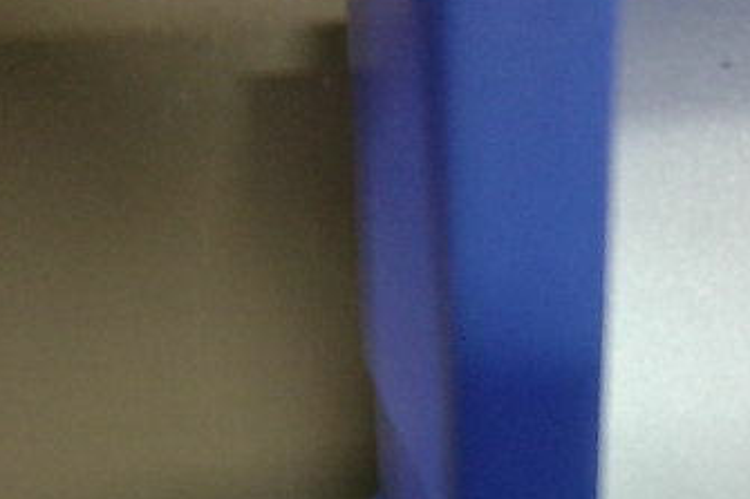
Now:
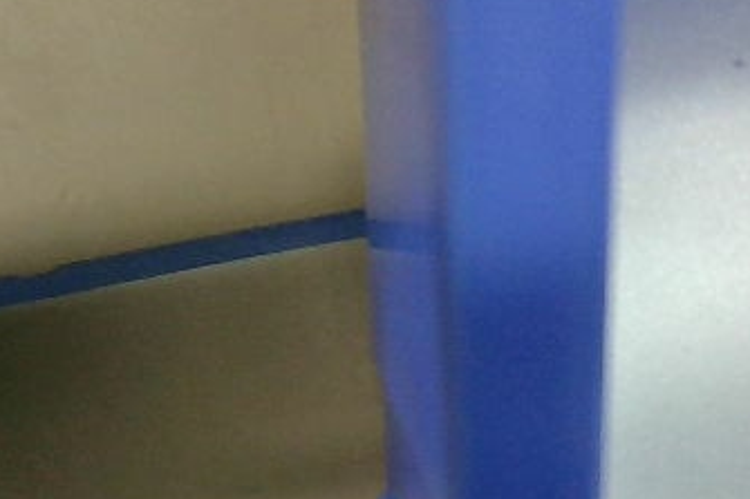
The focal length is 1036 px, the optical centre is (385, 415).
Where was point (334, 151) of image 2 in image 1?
out of view
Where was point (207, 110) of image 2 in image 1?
out of view
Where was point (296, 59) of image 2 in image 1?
out of view
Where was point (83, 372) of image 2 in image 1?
out of view
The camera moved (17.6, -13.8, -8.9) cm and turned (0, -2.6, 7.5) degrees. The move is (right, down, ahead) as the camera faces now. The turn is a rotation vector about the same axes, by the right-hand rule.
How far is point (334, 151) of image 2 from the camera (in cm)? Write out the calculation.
Match in image 1: out of view, so can't triangulate
Depth ≈ 34.6 cm
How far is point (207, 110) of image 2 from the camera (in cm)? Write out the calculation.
Match in image 1: out of view, so can't triangulate
Depth ≈ 33.6 cm
